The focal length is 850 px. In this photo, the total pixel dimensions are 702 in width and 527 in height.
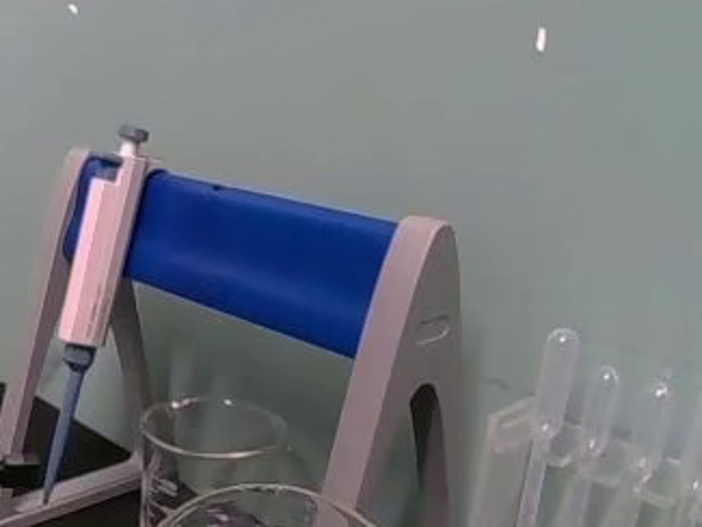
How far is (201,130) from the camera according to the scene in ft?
2.036

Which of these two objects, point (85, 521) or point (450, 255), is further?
point (85, 521)

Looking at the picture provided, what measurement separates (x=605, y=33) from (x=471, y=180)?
9.9cm

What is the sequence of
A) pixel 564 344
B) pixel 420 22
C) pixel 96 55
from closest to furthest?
pixel 564 344 < pixel 420 22 < pixel 96 55

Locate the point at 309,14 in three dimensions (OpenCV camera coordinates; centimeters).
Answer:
(-2.7, -15.5, 54.8)

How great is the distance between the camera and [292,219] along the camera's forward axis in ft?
1.487

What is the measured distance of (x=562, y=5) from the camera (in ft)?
1.471

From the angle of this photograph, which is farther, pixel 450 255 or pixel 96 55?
pixel 96 55

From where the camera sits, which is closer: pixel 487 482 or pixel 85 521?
pixel 487 482

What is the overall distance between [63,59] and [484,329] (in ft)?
1.446

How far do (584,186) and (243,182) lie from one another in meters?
0.244

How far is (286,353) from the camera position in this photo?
59.4 cm

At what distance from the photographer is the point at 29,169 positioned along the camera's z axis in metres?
0.769

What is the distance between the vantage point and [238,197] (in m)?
0.479

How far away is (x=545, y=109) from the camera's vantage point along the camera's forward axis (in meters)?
0.459

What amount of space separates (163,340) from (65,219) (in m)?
0.174

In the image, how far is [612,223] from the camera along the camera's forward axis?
443mm

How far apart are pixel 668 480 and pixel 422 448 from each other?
0.132 m

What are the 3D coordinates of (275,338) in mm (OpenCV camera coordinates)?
(-54, 53, 599)

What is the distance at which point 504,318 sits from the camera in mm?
487

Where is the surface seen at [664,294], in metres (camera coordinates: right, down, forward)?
(0.148, 0.016, 0.431)

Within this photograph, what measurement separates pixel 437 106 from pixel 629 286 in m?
0.145

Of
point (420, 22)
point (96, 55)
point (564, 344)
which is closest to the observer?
point (564, 344)
